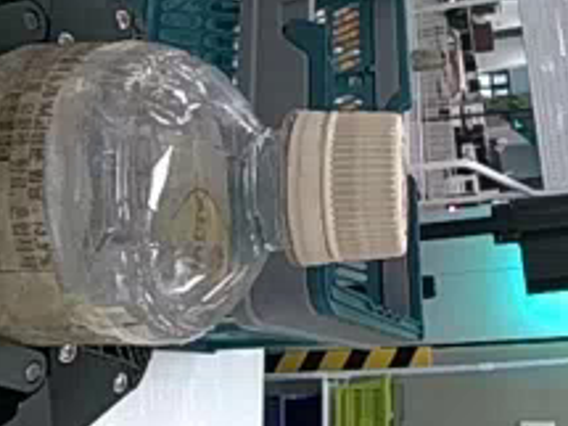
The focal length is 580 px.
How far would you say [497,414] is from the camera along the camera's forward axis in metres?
2.04

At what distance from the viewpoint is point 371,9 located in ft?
2.23

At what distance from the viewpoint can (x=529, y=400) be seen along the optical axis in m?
2.01

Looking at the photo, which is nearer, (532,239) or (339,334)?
(339,334)

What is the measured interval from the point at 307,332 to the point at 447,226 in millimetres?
1240

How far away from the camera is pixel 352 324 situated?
0.36m

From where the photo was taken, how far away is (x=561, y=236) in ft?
4.79

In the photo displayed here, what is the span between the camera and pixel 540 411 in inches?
78.13

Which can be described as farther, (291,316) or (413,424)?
(413,424)

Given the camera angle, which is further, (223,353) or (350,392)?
(350,392)

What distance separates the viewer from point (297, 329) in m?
0.37

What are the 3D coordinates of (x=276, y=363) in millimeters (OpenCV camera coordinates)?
(-24, 632, 2465)

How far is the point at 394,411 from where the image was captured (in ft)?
6.63

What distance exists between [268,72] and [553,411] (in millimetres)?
2051

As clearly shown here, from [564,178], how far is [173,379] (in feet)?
4.17

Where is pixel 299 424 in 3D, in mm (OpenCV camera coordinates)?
(61, 730, 2017)

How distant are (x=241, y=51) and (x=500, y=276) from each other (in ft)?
6.78
